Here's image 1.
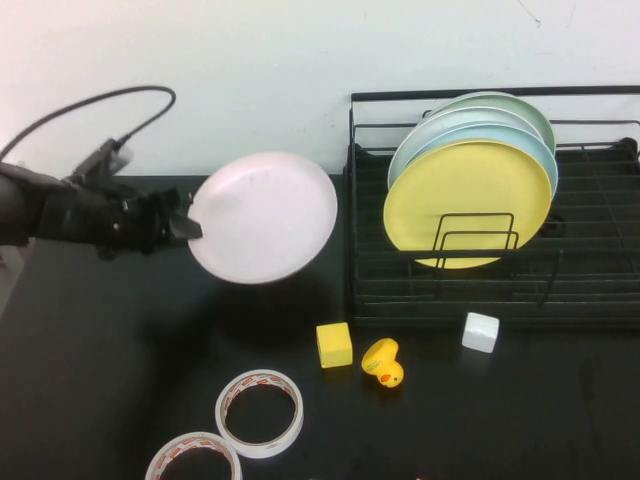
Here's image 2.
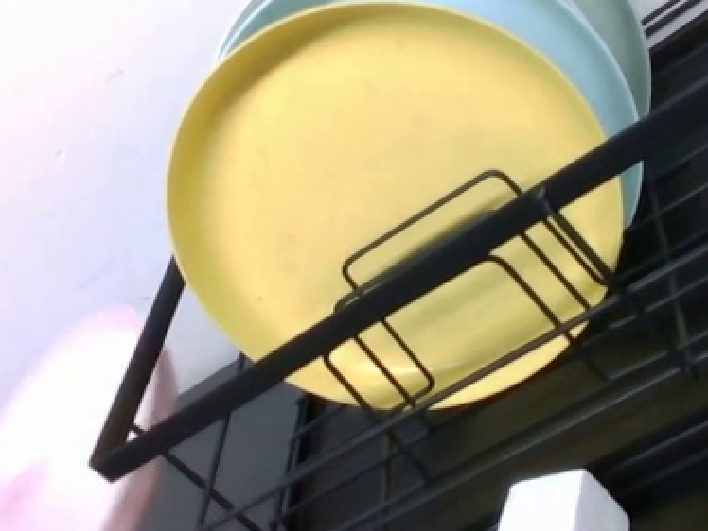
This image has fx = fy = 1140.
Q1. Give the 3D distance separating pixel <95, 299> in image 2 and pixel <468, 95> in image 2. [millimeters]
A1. 410 millimeters

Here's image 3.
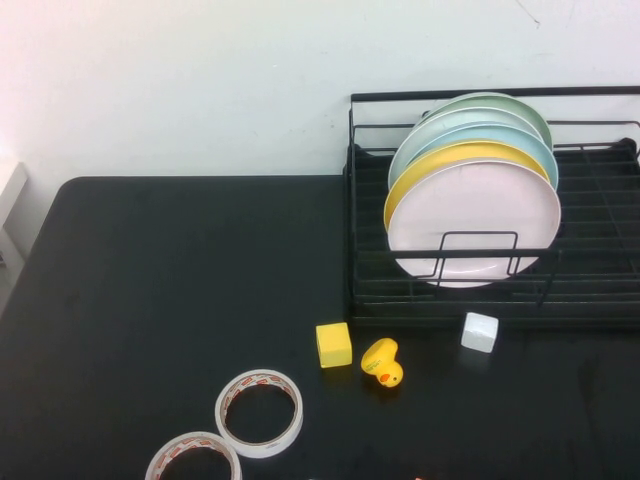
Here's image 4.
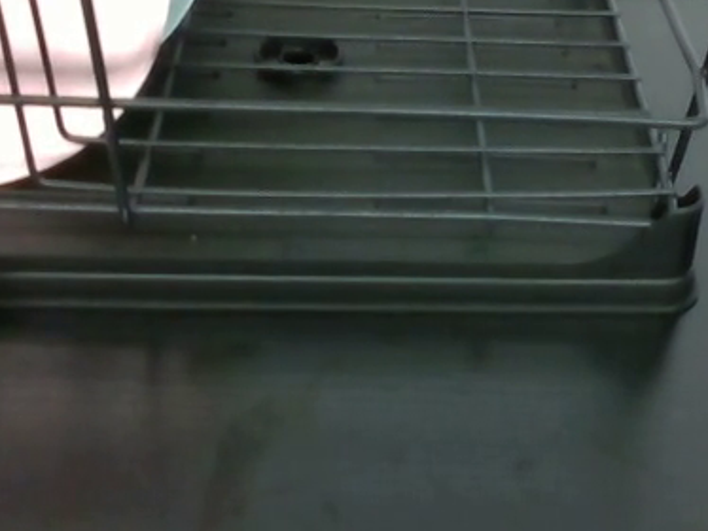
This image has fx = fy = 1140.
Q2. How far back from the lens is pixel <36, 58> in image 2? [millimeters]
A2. 705 millimeters

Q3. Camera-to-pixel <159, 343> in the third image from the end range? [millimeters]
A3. 529 millimeters

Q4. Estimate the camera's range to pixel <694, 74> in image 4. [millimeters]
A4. 406 millimeters

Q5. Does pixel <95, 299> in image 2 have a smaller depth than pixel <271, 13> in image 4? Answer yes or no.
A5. no

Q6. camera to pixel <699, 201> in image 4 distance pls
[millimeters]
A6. 432 millimeters

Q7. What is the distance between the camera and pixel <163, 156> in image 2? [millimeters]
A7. 740 millimeters

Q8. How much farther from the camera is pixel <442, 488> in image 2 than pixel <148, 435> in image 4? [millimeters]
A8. 120 millimeters

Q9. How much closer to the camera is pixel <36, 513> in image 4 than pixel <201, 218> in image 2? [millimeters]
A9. 160 millimeters

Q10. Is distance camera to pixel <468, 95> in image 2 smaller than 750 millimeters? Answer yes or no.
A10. yes

